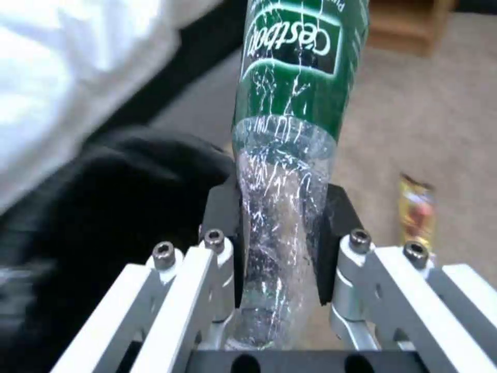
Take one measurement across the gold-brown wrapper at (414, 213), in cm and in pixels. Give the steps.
Actual size: about 8.0 cm
Edges: (399, 213), (434, 213)
Size in the image = 434 - 399 = 35 px
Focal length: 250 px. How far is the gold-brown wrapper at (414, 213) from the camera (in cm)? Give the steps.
Depth = focal length * actual size / size in the image = 250 * 8.0 / 35 = 57.1 cm
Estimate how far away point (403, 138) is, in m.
0.734
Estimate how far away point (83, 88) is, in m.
0.465
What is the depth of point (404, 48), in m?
0.955
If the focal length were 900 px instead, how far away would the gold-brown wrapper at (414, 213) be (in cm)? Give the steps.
Depth = focal length * actual size / size in the image = 900 * 8.0 / 35 = 205.7 cm
